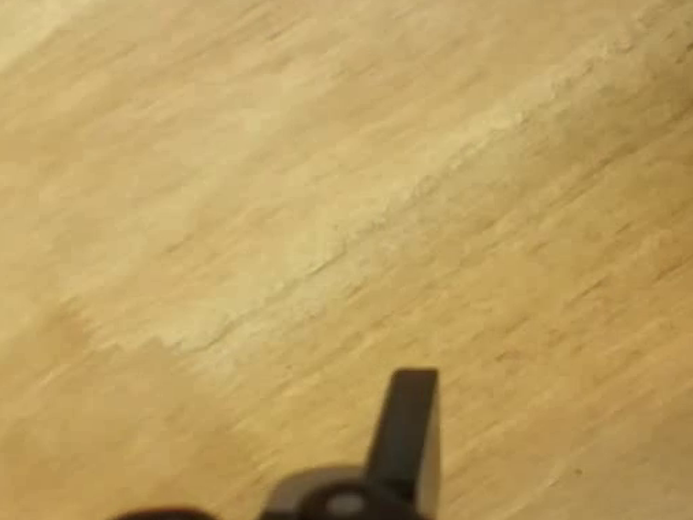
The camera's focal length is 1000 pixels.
How far does pixel (325, 170) lie from the point of view of this shot? Measure in inches. ~10 inches
Is the table located at (253, 133) in excess of 4.4 inches from the lens? yes
how far apart pixel (388, 71) and pixel (602, 486)
Measure in inches. ~5 inches
how far apart pixel (325, 170) and pixel (567, 3)
Measure in inches. ~3 inches
I want to know how far pixel (543, 171) is from the camera. Measure in inches. ~10 inches
Quick one: depth of pixel (507, 230)? Measure in inches. ~10 inches
Camera-to-pixel (187, 70) range? Measure in inches. ~10 inches
